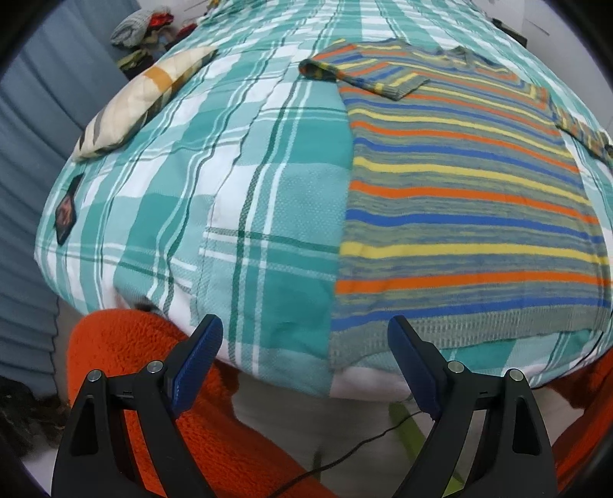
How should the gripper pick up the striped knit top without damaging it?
Pinch a fold of the fabric gently and lift slowly so the knit doesn't snag or stretch.
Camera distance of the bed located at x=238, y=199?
19.7 cm
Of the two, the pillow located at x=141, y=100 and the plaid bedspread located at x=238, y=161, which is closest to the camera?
the plaid bedspread
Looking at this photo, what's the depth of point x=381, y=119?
21.1 cm
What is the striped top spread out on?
A bed with a green and white plaid cover
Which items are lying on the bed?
A striped top, a pillow, a dark phone-like object and a pile of cloth
